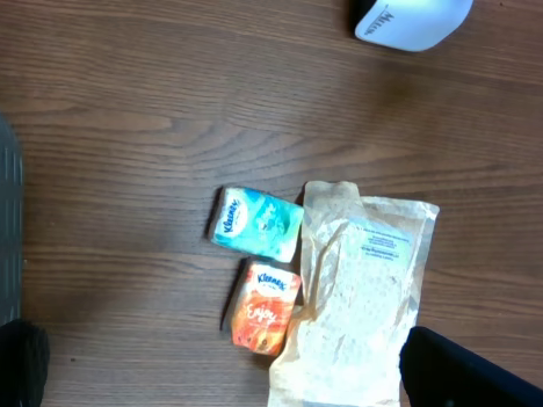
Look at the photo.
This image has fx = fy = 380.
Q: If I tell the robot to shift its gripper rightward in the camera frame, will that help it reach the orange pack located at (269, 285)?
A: yes
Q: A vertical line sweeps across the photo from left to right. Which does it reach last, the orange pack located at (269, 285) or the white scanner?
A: the white scanner
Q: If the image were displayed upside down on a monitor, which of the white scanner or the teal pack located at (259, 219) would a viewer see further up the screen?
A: the teal pack
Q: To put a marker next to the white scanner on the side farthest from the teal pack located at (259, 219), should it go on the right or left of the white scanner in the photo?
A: right
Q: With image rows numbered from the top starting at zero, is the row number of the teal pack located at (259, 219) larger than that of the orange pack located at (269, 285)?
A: no
